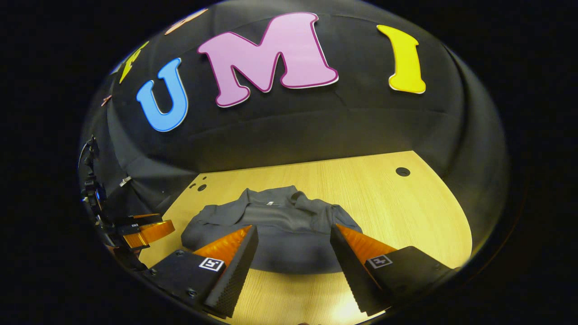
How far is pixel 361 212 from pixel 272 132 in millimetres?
379

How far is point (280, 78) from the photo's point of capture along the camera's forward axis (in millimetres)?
312

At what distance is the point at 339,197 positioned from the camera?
381 millimetres

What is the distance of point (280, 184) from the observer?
0.497 metres

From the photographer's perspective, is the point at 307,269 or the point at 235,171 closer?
the point at 307,269

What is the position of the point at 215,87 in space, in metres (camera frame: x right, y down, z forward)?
(-0.221, -0.266, 0.327)

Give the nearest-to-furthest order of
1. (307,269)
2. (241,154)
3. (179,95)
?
(307,269)
(179,95)
(241,154)

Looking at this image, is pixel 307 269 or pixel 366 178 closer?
pixel 307 269

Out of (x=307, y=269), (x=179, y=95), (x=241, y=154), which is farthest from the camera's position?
(x=241, y=154)

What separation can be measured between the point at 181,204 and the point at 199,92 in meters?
0.555

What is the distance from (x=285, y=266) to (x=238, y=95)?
0.495 m

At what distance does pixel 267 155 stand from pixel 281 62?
37.3 centimetres

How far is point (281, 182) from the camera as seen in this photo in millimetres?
510

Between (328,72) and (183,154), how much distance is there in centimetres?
70.9

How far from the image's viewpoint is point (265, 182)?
1.735 ft

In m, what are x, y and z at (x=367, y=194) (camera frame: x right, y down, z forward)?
(0.220, 0.090, 0.360)

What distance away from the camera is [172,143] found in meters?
0.503

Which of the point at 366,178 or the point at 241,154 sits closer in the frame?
the point at 366,178

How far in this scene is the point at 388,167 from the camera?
422 mm

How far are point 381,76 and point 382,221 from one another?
43.5 centimetres

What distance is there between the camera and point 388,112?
350 mm

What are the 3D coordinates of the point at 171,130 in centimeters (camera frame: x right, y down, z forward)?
(-50.1, -17.1, 44.4)

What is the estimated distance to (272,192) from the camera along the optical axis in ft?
1.546
